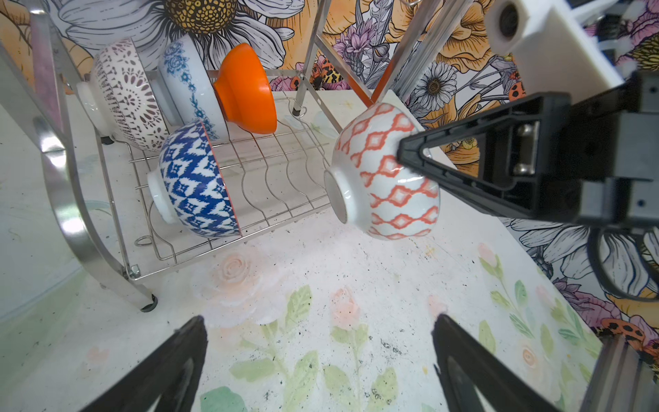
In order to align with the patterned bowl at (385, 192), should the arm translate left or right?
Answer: Right, as far as I can tell.
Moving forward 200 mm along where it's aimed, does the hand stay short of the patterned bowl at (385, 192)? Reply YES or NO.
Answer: NO
